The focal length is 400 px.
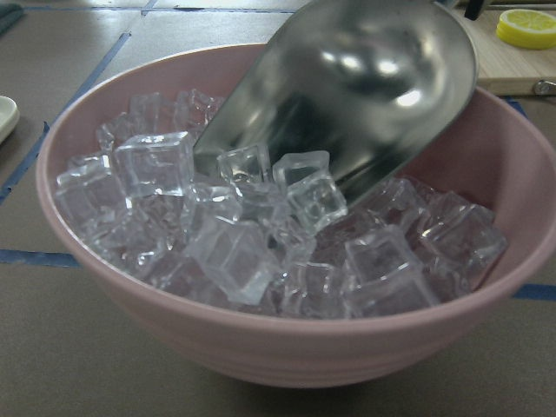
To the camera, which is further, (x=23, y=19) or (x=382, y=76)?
(x=23, y=19)

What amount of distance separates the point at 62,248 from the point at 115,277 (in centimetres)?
16.9

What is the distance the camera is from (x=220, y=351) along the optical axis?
0.382ft

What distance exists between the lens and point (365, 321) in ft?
0.345

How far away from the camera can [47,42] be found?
0.464m

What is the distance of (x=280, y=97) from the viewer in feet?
0.657

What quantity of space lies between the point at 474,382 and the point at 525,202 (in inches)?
3.60

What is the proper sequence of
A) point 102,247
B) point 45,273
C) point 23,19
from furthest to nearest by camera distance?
point 23,19 > point 45,273 > point 102,247

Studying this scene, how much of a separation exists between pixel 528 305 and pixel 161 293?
0.673 feet

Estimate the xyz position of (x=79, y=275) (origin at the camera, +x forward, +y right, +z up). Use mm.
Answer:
(239, -118, -38)

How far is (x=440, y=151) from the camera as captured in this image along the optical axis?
20.9cm

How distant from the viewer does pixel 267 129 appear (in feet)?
0.649

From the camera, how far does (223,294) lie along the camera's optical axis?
0.461 ft

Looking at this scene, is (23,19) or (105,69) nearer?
(105,69)

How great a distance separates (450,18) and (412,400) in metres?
0.180

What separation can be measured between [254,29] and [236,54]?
0.923 feet

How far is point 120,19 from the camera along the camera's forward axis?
0.503 metres

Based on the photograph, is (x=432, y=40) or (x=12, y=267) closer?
(x=432, y=40)

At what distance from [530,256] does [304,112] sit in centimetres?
11.3

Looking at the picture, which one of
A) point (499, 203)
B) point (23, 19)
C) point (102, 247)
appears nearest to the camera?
point (102, 247)

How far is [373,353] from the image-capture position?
0.113 metres

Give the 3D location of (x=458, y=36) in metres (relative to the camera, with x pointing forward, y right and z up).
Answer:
(0.188, 0.084, 0.081)

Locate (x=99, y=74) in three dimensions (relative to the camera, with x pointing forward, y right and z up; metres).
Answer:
(0.409, -0.181, 0.139)
